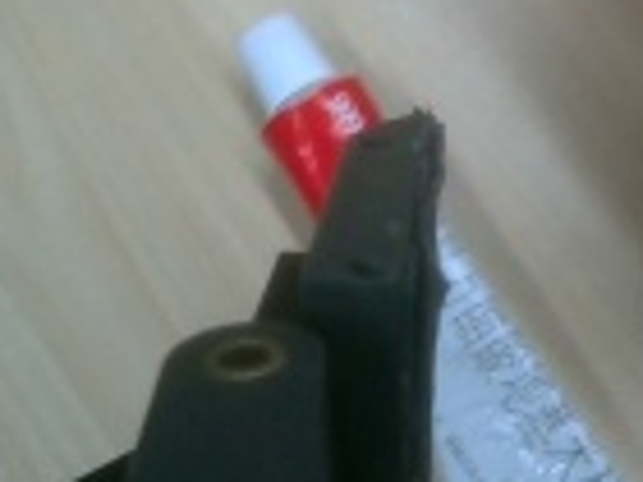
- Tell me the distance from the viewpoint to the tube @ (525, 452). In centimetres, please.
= 16.5
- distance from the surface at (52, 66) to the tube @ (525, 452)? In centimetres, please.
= 11.7
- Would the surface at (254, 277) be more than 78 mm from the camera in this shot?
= Yep.
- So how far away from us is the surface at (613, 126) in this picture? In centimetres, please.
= 18.7
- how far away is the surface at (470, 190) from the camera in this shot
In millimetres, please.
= 189
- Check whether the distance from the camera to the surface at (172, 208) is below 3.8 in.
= Nope.
